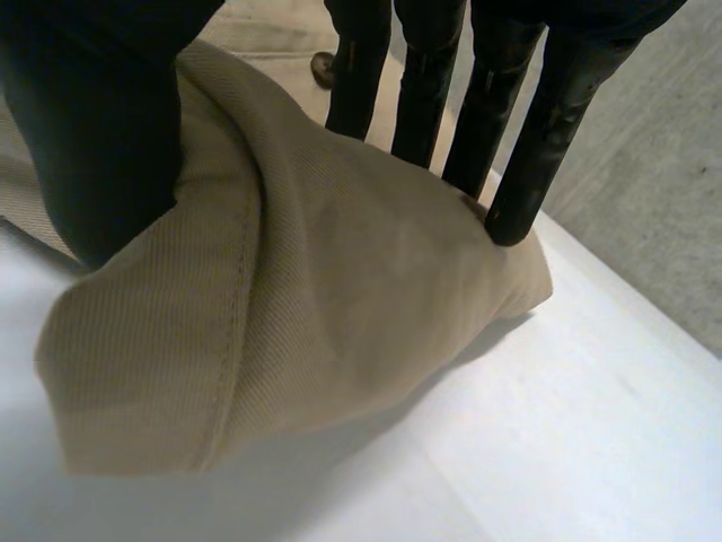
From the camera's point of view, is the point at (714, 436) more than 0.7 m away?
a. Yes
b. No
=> b. No
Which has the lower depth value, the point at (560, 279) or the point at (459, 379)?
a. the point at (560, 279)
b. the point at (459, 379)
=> b. the point at (459, 379)
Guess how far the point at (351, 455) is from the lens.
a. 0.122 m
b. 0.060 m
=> a. 0.122 m
